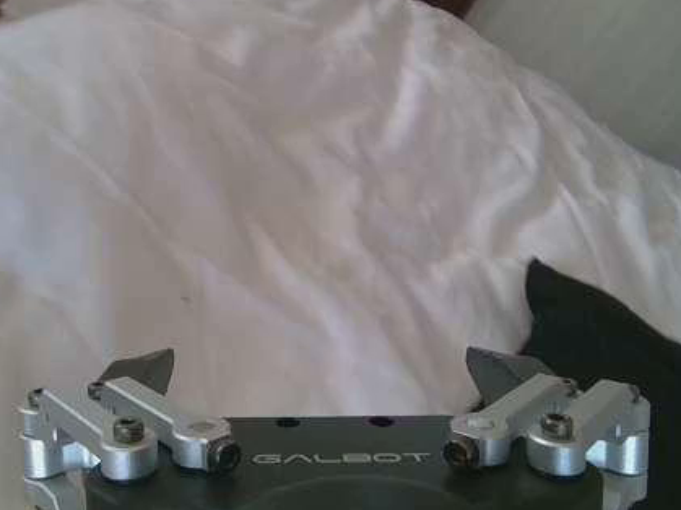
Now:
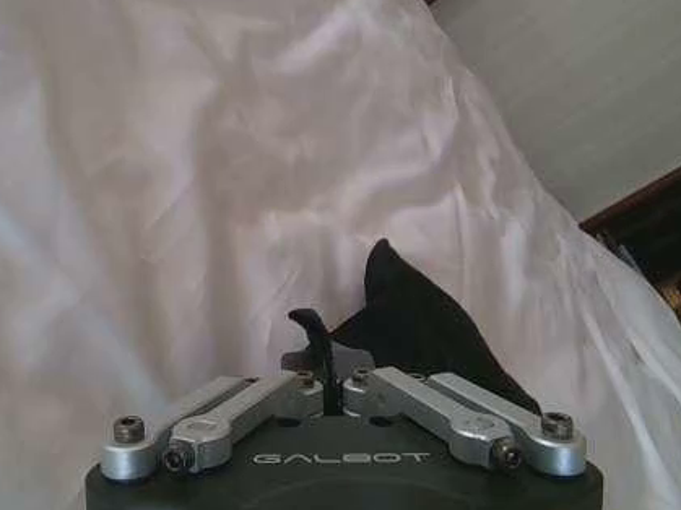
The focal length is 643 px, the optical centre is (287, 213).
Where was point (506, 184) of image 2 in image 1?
[602, 165]
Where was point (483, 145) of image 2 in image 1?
[568, 137]
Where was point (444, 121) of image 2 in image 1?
[526, 131]
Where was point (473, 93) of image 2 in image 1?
[540, 90]
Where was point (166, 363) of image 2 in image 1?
[420, 390]
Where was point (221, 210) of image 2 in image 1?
[402, 274]
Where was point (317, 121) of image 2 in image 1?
[430, 176]
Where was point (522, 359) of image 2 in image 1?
[676, 321]
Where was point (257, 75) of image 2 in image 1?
[375, 158]
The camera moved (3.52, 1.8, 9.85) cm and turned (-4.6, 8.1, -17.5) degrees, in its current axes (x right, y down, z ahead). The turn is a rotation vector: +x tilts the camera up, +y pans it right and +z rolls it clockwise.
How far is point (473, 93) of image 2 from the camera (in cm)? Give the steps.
In image 1: (540, 90)
Lens distortion: small
Corrected for the turn = (540, 90) rotated by (4.6, -8.1, 17.5) degrees = (475, 110)
Disparity in y = 110 - 93 = 17 px
Pixels from centre = 110 - 213 = -103 px
Depth = (focal length * move down - pixels from centre * move ahead) / disparity = (643 * 1.8 - (-103) * 9.85) / 17 = (1157.4 - (-1014.55)) / 17 = 2171.95 / 17 = 127.8 cm
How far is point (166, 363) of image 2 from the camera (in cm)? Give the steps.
In image 1: (420, 390)
Lens distortion: small
Corrected for the turn = (420, 390) rotated by (4.6, -8.1, 17.5) degrees = (278, 351)
Disparity in x = 278 - 166 = 112 px
Pixels from centre = 278 - 287 = -9 px
Depth = (focal length * move right - pixels from centre * move ahead) / disparity = (643 * 3.52 - (-9) * 9.85) / 112 = (2263.36 - (-88.65)) / 112 = 2352.01 / 112 = 21.0 cm
